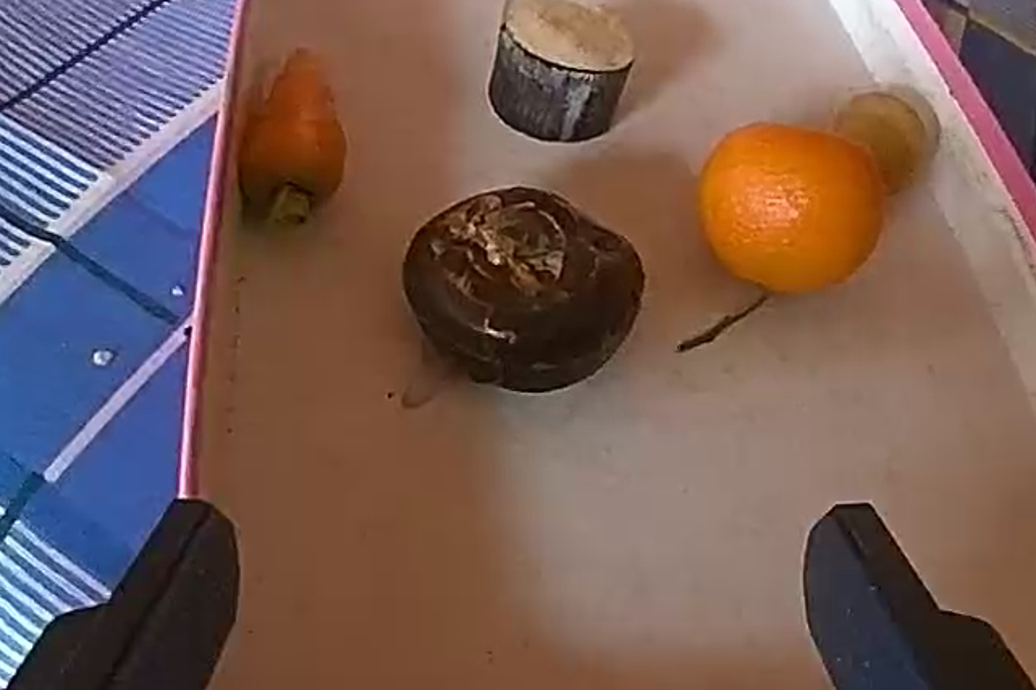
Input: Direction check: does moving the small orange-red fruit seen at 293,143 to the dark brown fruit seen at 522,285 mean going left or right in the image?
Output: right
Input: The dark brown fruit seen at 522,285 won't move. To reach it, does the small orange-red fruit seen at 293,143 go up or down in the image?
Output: down
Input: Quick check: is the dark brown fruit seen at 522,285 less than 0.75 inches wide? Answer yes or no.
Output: no
